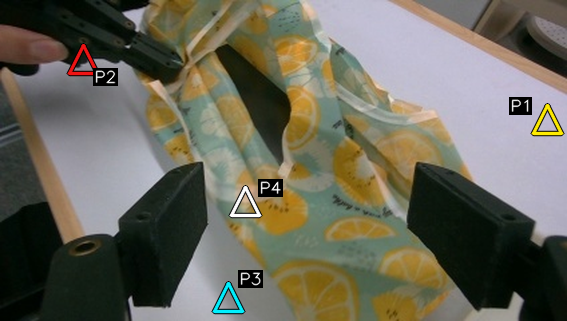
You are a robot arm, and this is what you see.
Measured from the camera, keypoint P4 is 0.181 m away.
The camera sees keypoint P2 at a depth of 0.211 m.
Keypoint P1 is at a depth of 0.317 m.
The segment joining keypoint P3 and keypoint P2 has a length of 0.199 m.
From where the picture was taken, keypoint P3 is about 0.191 m away.
